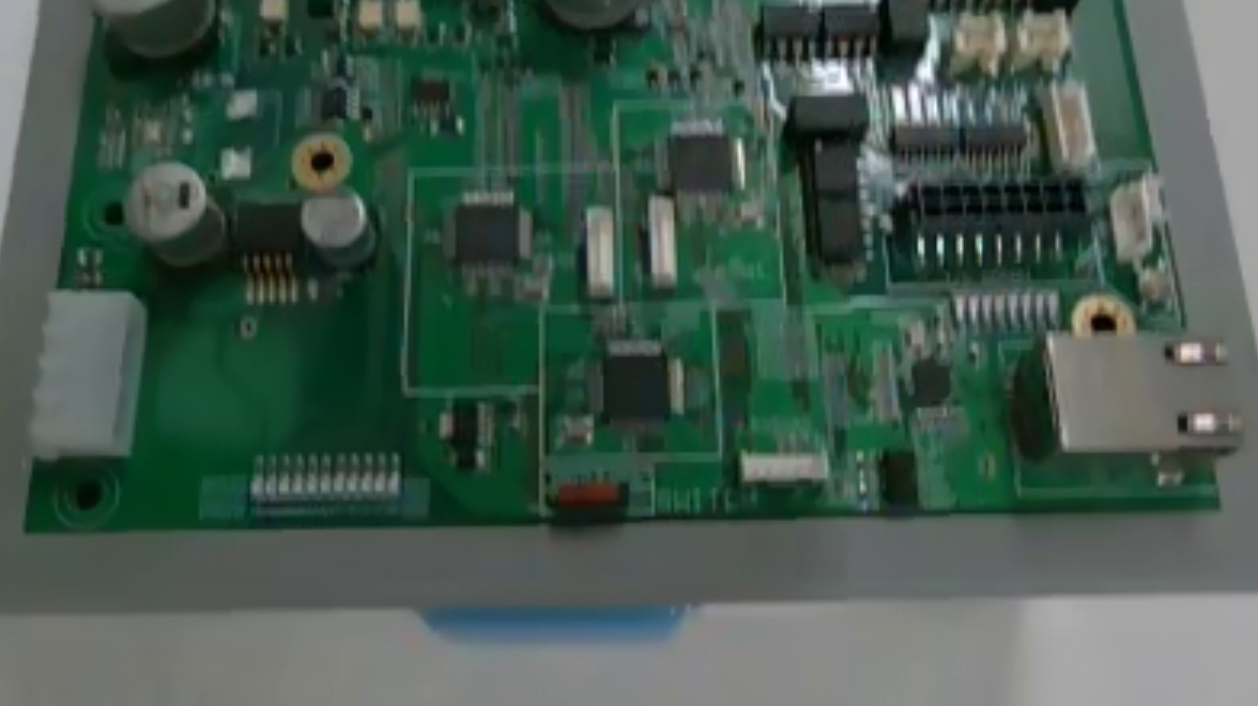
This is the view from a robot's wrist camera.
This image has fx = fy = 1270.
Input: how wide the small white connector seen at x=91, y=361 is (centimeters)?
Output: 1.4 cm
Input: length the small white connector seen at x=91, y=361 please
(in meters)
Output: 0.024 m
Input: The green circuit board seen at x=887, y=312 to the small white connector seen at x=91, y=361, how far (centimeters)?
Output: 11.7 cm
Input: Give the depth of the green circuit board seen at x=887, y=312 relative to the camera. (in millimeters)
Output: 187 mm
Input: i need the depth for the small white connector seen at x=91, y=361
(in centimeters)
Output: 18.2 cm
